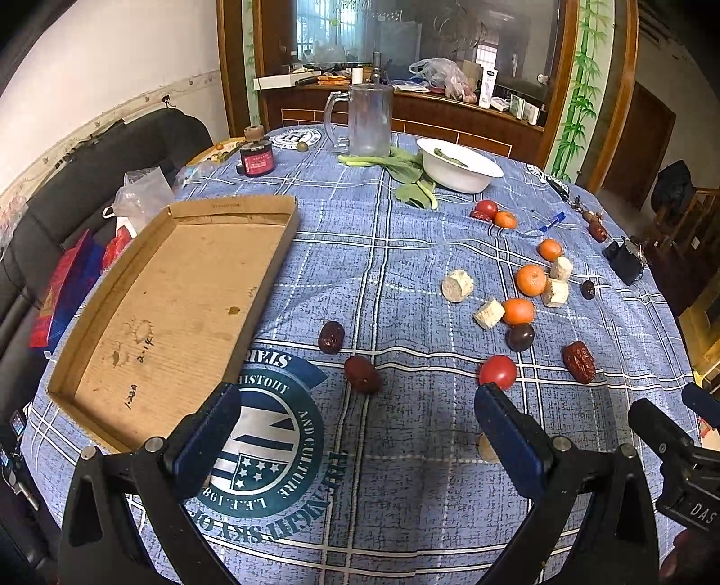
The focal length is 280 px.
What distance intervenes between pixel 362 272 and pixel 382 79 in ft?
3.465

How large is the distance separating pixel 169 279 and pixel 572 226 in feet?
2.025

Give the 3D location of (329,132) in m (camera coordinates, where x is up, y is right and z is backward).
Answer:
(0.301, -0.052, -0.421)

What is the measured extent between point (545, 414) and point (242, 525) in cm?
24.7

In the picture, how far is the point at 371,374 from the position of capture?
190 millimetres

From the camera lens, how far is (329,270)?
0.909 feet

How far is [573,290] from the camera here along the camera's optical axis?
27.6 cm

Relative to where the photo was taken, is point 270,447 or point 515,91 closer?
point 270,447

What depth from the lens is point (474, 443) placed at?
0.559ft

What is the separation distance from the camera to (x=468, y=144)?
817 millimetres

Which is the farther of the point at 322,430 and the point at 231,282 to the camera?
the point at 231,282

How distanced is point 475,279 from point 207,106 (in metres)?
1.651

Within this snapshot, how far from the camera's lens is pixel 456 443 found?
169 millimetres

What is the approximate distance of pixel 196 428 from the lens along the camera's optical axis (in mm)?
71

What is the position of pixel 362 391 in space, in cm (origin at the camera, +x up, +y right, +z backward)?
(-6.4, 0.3, -19.1)

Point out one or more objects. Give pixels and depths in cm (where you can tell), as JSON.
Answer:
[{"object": "glass mug", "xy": [367, 119]}, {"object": "red tomato", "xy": [497, 371], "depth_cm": 18.4}, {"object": "cardboard tray", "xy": [180, 306], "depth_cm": 23.6}, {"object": "dark plum", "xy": [520, 337], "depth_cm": 21.0}]

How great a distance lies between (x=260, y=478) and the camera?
150mm

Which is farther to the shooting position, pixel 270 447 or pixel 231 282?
pixel 231 282
